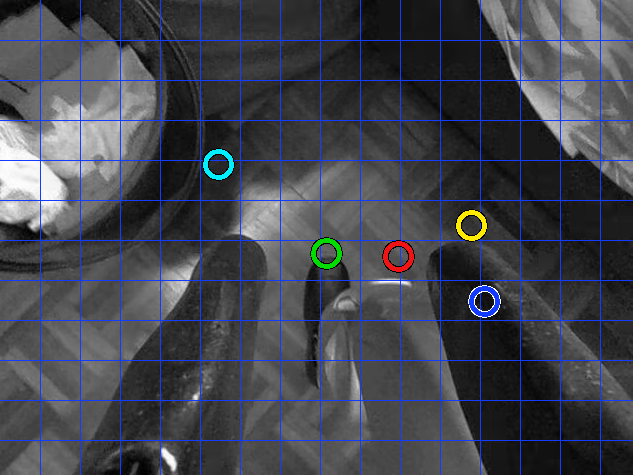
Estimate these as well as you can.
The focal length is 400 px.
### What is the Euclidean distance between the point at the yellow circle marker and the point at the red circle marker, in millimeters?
132 mm

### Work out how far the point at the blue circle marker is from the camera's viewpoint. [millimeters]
73 mm

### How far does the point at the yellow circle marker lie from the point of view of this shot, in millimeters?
649 mm

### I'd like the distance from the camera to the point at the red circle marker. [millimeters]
641 mm

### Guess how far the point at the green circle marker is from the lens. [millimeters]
637 mm

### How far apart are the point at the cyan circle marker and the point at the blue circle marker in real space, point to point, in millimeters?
609 mm

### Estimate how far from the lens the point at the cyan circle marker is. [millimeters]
637 mm

